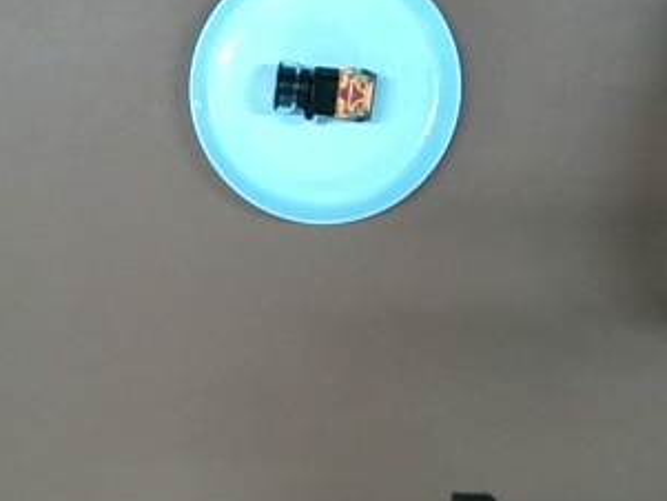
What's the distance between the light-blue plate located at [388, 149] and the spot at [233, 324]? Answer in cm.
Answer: 16.9
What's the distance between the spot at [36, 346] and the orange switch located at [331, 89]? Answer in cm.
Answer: 28.7
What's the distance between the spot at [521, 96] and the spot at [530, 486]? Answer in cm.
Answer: 28.9
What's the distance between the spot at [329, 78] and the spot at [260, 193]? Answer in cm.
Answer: 9.4
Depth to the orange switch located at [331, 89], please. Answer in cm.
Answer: 57.1
